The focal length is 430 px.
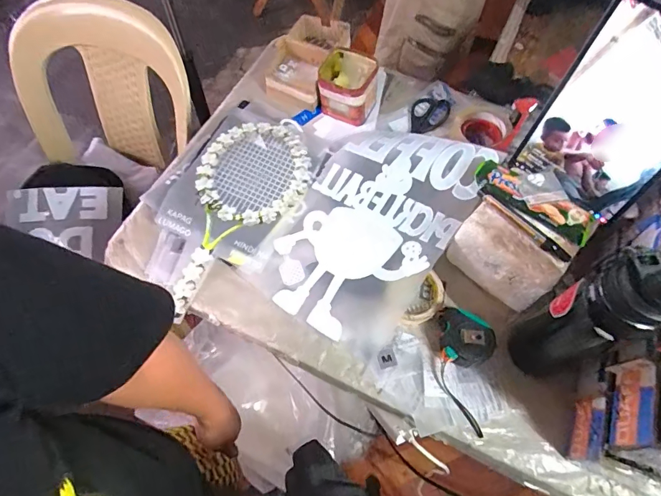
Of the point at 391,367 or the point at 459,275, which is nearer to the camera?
the point at 391,367

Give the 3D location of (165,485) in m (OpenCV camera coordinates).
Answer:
(-0.170, 0.244, 0.440)

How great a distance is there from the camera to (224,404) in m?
0.528

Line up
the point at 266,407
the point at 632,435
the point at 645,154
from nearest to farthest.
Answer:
the point at 632,435
the point at 645,154
the point at 266,407

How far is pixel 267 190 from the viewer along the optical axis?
27.83 inches

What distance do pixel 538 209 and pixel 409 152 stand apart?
0.709 ft

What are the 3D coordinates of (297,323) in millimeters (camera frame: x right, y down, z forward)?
(-47, 109, 618)

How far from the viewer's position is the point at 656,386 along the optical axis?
449 millimetres

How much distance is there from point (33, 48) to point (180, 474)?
39.88 inches

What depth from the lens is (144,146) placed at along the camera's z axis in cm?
110.3

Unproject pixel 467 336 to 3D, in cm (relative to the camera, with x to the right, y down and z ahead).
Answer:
(18.6, 11.9, 57.7)

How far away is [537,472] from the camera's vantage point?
542 mm

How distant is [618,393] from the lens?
49.8cm

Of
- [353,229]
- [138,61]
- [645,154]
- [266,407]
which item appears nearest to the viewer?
[645,154]

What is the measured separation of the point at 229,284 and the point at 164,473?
0.879 feet

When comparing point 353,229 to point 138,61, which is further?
point 138,61

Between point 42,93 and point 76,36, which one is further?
point 42,93

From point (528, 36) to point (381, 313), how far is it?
29.91 inches

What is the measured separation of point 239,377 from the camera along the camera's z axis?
3.387 ft

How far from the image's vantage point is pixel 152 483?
41.9 cm

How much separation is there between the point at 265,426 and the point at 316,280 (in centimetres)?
55.6

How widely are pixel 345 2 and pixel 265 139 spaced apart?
1.648 m

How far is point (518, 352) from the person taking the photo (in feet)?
1.965
